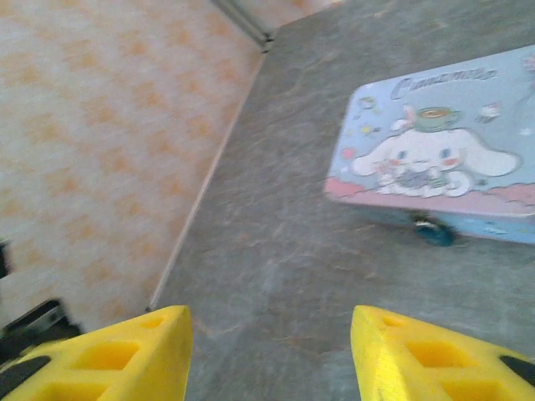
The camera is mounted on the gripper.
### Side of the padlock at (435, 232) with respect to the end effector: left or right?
Right.

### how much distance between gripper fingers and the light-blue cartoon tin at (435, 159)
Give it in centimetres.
21.1 cm.

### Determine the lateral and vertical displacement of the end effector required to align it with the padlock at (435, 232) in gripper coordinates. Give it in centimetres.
Right by 13.9 cm, down by 7.5 cm.

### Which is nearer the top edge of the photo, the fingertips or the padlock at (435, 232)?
The padlock at (435, 232).

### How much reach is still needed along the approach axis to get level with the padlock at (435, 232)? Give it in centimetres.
16.8 cm.

